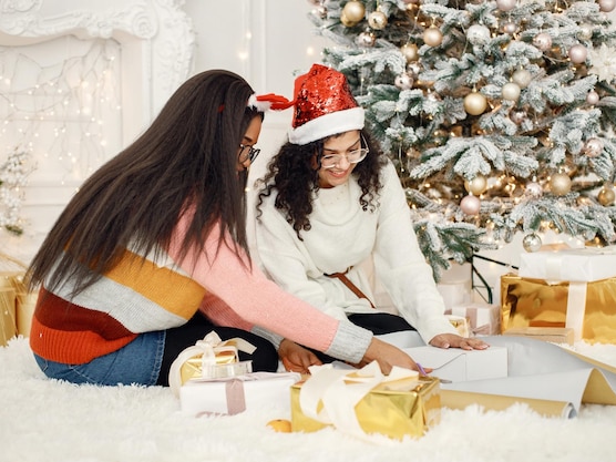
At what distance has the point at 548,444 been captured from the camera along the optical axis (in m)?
1.35

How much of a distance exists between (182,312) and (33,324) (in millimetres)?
357

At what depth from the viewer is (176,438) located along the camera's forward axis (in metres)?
1.46

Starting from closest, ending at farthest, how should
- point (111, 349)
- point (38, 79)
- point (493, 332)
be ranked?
point (111, 349)
point (493, 332)
point (38, 79)

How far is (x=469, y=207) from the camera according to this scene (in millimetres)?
2777

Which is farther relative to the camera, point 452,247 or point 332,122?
point 452,247

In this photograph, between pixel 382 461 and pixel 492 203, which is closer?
pixel 382 461

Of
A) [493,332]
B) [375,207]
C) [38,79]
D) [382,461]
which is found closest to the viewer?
[382,461]

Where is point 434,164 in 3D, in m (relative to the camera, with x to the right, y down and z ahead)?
(0.43, -0.23, 2.77)

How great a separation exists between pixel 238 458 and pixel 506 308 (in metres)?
1.53

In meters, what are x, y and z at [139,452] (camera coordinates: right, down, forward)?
(-0.29, 0.38, 1.39)

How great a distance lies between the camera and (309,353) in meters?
1.97

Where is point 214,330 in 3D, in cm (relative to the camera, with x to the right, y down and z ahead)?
(-23, 25, 200)

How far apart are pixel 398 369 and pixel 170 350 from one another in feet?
2.17

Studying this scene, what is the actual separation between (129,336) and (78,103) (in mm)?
1981

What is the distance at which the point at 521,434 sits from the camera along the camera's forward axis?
139 centimetres

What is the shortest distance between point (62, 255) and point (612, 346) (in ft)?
5.21

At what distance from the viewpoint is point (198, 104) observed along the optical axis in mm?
1764

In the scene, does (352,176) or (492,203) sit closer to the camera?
(352,176)

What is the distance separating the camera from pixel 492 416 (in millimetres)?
1473

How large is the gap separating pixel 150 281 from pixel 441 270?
143cm

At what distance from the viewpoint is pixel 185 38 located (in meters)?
3.56

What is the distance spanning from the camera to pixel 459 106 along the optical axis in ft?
9.30
